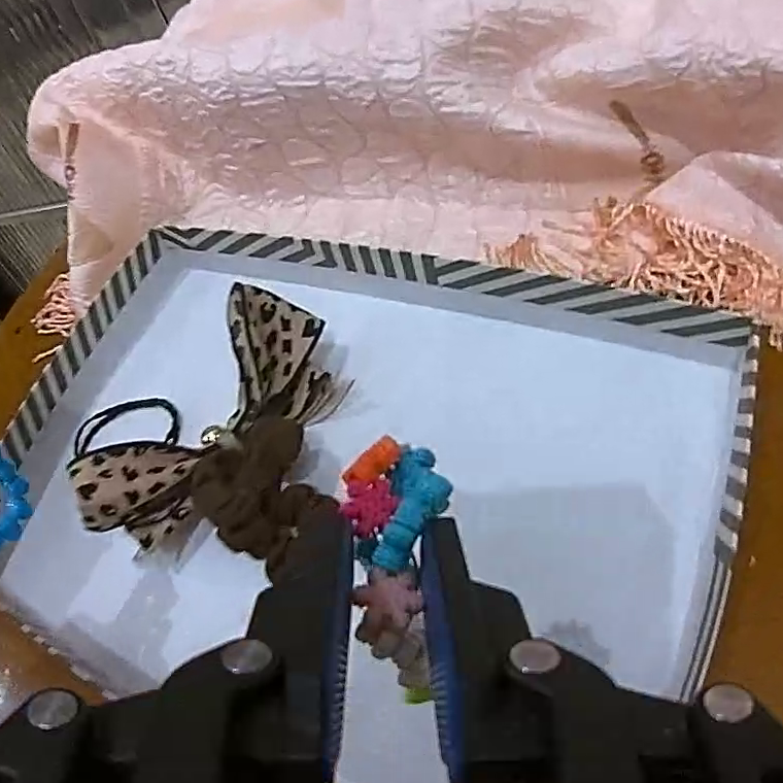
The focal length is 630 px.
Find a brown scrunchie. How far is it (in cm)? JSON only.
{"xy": [241, 492], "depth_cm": 24.6}
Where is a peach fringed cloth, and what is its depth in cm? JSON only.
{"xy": [590, 50], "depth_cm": 28.8}
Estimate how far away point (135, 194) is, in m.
0.384
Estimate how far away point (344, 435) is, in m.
0.285
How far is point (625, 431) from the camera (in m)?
0.249
